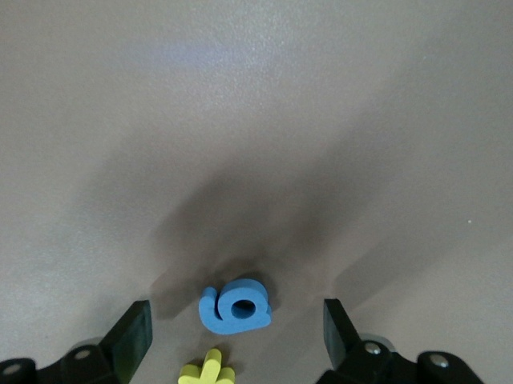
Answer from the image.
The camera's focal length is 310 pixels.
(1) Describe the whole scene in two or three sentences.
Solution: A plain, light grey surface fills the view, with soft shadows across the middle. Near the bottom, a blue curled character shape sits between two black gripper fingers, and a yellow shape is partly cut off by the bottom edge. The rest of the surface is mostly empty.
(2) What is the distance that the fingertips are from the blue letter at (x=236, y=306)? Report lengths in m. Just the number.
Solution: 0.015
(3) Is the yellow letter at (x=207, y=371) leftward or rightward of the gripper?
Solution: left
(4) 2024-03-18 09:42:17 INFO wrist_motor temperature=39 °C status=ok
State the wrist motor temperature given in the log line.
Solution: The wrist motor temperature is 39 °C.
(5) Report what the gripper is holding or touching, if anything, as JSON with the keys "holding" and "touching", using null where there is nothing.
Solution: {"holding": null, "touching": null}
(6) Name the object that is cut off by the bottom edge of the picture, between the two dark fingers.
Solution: A yellow letter-like shape
(7) For the gripper to line up with the yellow letter at (x=207, y=371), what vertical move in the end effector's frame is needed? Report lengths in m.
Solution: 0.028 down
